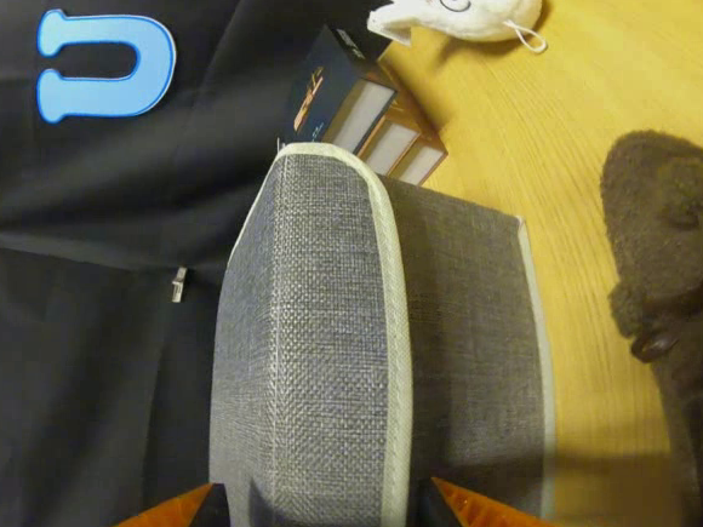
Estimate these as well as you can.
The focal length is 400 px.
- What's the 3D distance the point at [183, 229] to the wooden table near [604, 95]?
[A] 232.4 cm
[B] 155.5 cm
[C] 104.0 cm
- [C] 104.0 cm
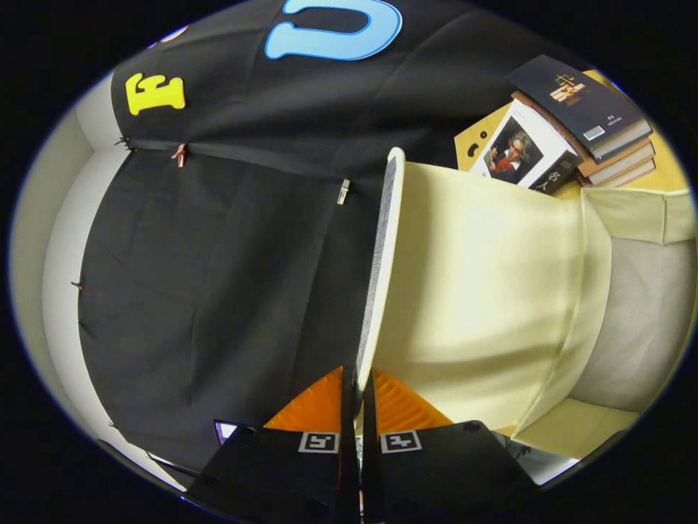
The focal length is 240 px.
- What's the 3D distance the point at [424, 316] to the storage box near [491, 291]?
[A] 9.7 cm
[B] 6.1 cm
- [B] 6.1 cm
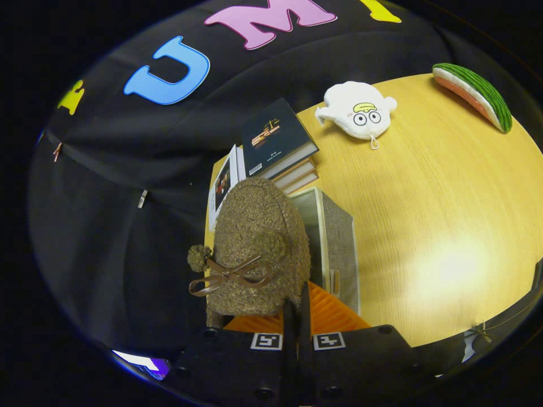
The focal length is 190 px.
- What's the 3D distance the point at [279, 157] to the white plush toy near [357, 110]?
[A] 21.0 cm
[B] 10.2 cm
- [A] 21.0 cm
